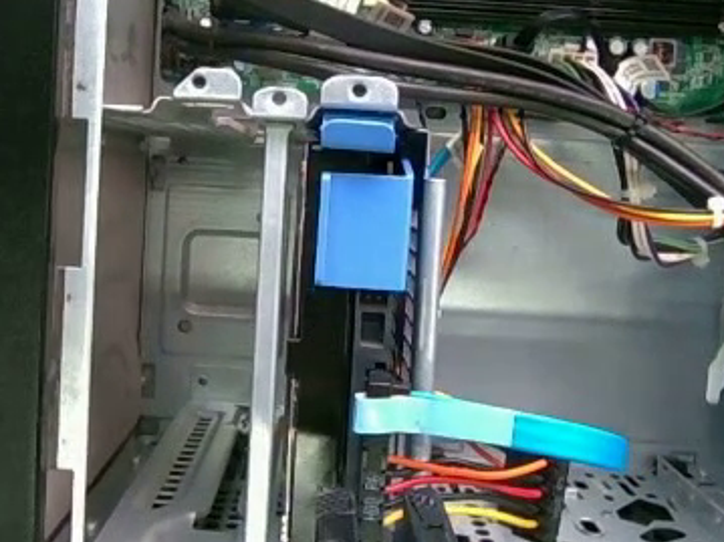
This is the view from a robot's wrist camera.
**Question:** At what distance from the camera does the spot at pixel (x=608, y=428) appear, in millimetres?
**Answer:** about 357 mm

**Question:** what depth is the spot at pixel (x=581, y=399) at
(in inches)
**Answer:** about 14 in

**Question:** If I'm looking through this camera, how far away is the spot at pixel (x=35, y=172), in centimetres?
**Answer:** about 16 cm

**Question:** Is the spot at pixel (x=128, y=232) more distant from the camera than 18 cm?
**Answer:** yes

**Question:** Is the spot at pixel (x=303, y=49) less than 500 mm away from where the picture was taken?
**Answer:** yes

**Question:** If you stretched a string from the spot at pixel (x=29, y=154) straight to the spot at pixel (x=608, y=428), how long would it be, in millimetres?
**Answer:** about 279 mm

